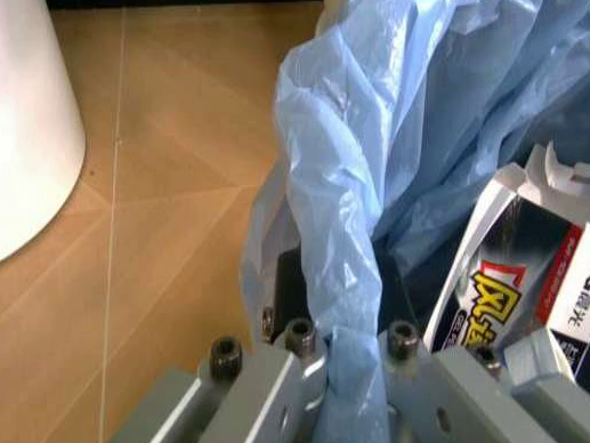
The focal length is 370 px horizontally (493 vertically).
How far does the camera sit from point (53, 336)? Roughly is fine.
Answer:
47 centimetres
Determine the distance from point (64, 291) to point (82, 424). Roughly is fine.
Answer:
14 centimetres
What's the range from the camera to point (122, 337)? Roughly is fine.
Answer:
47 centimetres
